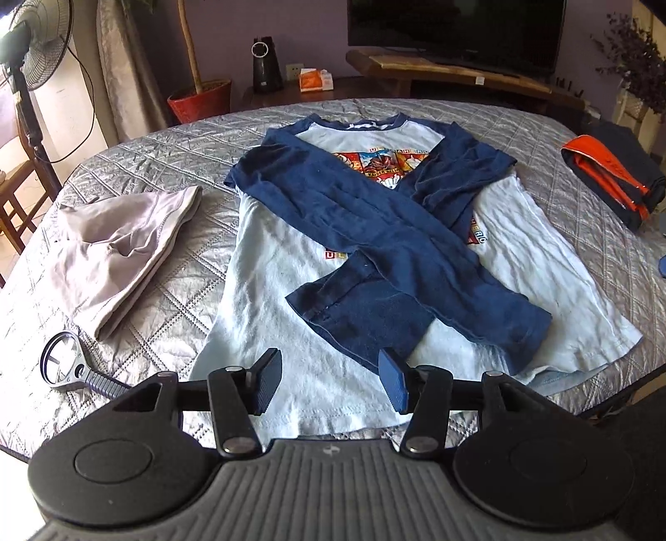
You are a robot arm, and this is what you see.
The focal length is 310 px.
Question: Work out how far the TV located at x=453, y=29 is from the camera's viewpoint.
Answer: roughly 762 mm

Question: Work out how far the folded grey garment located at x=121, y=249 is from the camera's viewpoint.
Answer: roughly 269 mm

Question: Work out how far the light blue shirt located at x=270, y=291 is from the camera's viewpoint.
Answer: roughly 241 mm

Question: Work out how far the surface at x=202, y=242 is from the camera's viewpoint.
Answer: roughly 287 mm

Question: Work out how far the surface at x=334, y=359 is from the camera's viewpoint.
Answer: roughly 205 mm

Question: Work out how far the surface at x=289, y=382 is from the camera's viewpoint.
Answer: roughly 195 mm

